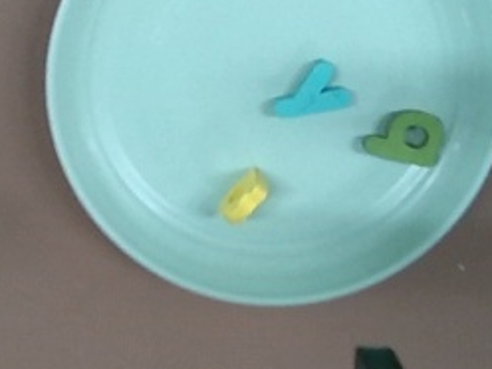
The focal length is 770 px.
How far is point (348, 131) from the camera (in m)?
0.352
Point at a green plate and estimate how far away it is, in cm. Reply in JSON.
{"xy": [181, 44], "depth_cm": 34.5}
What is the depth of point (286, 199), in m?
0.359
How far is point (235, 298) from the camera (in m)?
0.348
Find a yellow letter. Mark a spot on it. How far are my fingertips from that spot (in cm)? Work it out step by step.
Where the fingertips would meet: pixel (135, 363), depth ≈ 16.4 cm
Yellow letter: pixel (241, 193), depth ≈ 34.9 cm
Forward = object depth − fingertip depth = 34.9 − 16.4 = 18.5 cm
Right of the fingertips ≈ 3.6 cm
Down from the fingertips ≈ -1.0 cm
Distance = √(forward² + right² + down²) = √(18.5² + 3.6² + (-1.0)²) = 18.9 cm
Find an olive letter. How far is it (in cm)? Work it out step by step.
Position in the image: (403, 137)
Opposite edges: (378, 130), (446, 143)
Size in pixels = √((446 − 378)² + (143 − 130)²) = 69 px
Real size ≈ 3.0 cm
Depth = focal length × real size ÷ size in pixels = 770 × 3.0 ÷ 69 = 33.5 cm
